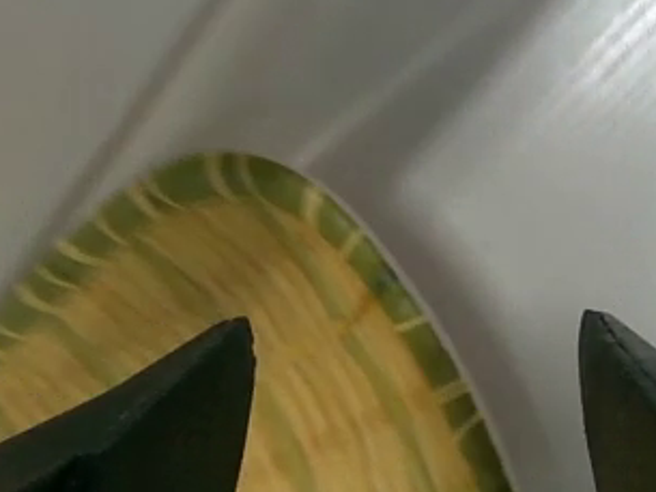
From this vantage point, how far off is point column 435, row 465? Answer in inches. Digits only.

8.3

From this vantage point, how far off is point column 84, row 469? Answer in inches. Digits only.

3.4

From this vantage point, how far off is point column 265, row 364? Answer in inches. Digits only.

9.8

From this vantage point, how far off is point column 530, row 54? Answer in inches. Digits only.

7.9

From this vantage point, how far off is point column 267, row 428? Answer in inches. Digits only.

10.0

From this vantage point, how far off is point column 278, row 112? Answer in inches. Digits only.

9.6

